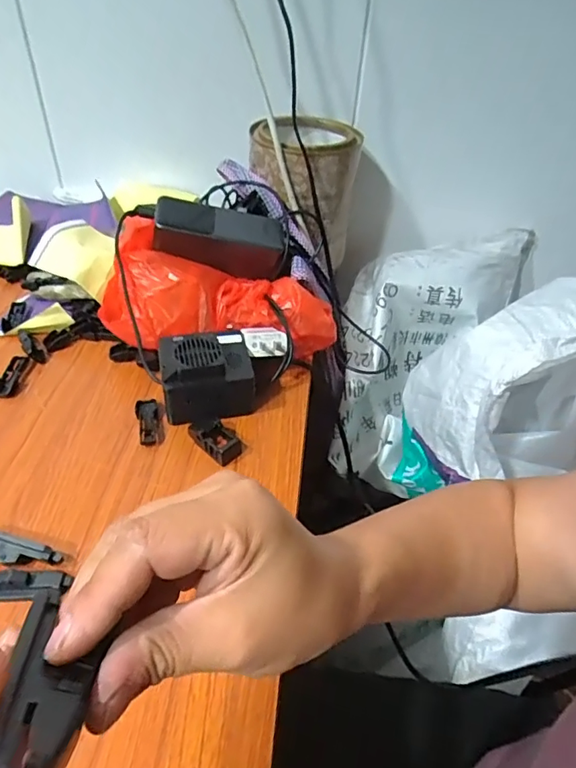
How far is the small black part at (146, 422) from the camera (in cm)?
43.1
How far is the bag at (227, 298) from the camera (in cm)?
50.0
